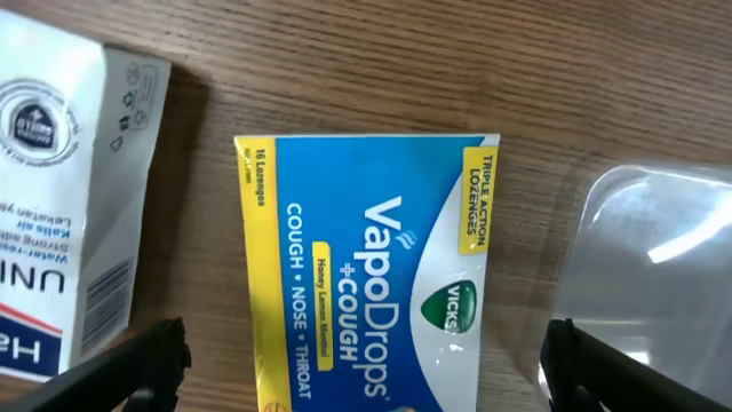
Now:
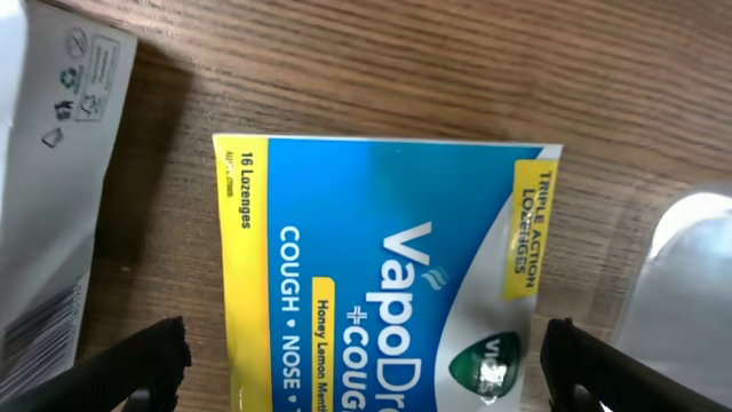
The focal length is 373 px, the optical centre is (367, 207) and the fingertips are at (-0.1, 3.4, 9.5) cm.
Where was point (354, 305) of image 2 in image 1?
[344, 262]
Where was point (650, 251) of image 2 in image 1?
[587, 217]
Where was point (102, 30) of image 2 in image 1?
[148, 61]
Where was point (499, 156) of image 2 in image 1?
[450, 144]
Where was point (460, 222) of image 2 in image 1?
[422, 196]
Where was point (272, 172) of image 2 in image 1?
[280, 163]
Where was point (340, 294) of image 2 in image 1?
[334, 254]
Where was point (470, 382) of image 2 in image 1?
[438, 321]
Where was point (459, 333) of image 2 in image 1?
[427, 282]
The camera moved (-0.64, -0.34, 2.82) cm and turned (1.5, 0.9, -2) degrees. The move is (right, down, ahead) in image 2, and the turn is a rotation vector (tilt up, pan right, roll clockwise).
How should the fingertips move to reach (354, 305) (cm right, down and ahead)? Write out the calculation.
In image 1: (344, 262)
Lens distortion: small
Corrected for the turn = (344, 262) rotated by (-1.5, -0.9, 2) degrees = (336, 271)
Parallax in y = 271 - 305 = -34 px
Pixels from centre = 271 - 207 = 64 px
Depth = (focal length * move down - pixels from centre * move ahead) / parallax = (373 * (-0.34) - 64 * 2.82) / (-34) = (-126.82 - 180.48) / (-34) = -307.3 / (-34) = 9.0 cm
Right of the camera = (x - centre x) * depth / focal length = (354 - 367) * 9.0 / 373 = -0.3 cm
Down from the camera = (y - centre y) * depth / focal length = (305 - 207) * 9.0 / 373 = 2.4 cm
Offset = (right, down, depth) - fingertips = (-0.3, 2.4, 9.0) - (-0.1, 3.4, 9.5) = (-0.2, -1.0, -0.5) cm
Is that point where the fingertips would close? maybe
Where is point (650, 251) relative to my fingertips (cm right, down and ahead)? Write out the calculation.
In image 1: (587, 217)
Lens distortion: small
Corrected for the turn = (587, 217) rotated by (-1.5, -0.9, 2) degrees = (579, 234)
Parallax in x = 579 - 650 = -71 px
Pixels from centre = 579 - 367 = 212 px
Depth = (focal length * move right - pixels from centre * move ahead) / parallax = (373 * (-0.64) - 212 * 2.82) / (-71) = (-238.72 - 597.84) / (-71) = -836.56 / (-71) = 11.8 cm
Right of the camera = (x - centre x) * depth / focal length = (650 - 367) * 11.8 / 373 = 9.0 cm
Down from the camera = (y - centre y) * depth / focal length = (251 - 207) * 11.8 / 373 = 1.4 cm
Offset = (right, down, depth) - fingertips = (9.0, 1.4, 11.8) - (-0.1, 3.4, 9.5) = (9.1, -2.0, 2.3) cm
Is that point where the fingertips would close? no
